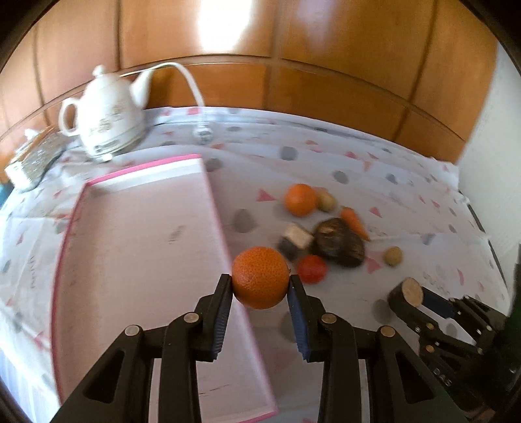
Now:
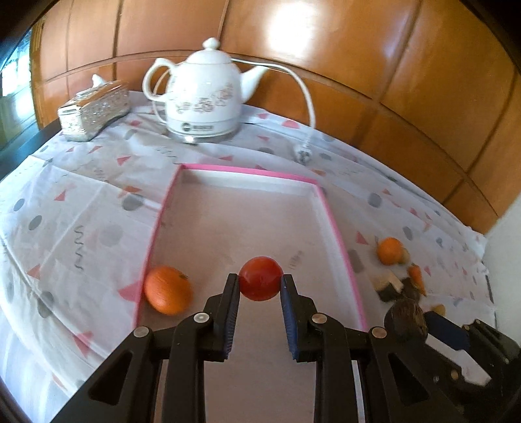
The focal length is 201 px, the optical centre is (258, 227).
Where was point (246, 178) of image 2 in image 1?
[137, 175]
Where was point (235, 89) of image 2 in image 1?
[126, 101]
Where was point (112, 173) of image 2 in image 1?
[49, 208]
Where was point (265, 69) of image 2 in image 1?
[151, 72]
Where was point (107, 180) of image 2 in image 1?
[46, 215]
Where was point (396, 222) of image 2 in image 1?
[322, 169]
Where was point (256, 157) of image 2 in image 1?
[154, 153]
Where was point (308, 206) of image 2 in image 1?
[198, 181]
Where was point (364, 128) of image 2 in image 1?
[271, 88]
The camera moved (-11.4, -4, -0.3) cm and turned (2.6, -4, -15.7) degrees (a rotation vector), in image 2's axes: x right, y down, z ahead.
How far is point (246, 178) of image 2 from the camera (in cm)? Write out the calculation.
Same point in image 1: (137, 175)
Lens distortion: too large to triangulate
Depth by eye ~ 25.7 cm
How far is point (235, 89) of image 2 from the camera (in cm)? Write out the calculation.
Same point in image 1: (126, 101)
Lens distortion: too large to triangulate
Depth by eye ~ 28.2 cm
